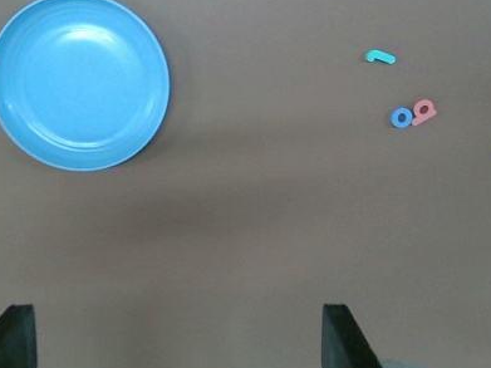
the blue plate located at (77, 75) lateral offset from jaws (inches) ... 6 left
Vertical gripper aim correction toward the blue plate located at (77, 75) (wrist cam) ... up
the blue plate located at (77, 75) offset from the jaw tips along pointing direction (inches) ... 16
